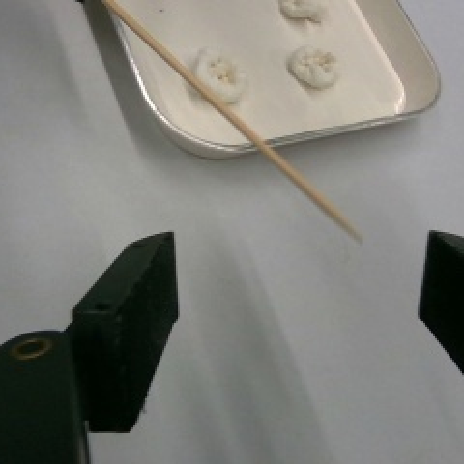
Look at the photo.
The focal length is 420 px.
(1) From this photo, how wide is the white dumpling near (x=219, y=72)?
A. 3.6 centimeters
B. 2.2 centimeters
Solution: B
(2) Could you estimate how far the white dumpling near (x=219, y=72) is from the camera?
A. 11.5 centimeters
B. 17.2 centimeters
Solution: B
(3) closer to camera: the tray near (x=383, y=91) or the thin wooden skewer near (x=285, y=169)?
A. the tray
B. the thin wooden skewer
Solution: B
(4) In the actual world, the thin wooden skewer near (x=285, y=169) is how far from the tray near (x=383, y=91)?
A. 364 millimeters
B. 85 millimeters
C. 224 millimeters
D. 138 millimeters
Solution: B
